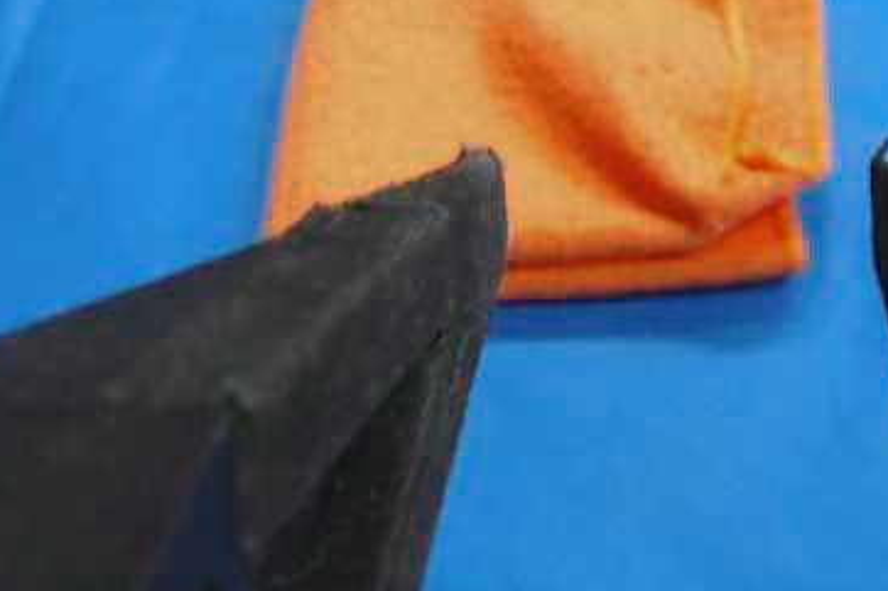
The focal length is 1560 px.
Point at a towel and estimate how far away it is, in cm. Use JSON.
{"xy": [639, 74], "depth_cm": 44.0}
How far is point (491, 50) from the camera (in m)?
0.463
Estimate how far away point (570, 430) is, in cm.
38.3
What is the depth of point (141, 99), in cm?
47.6
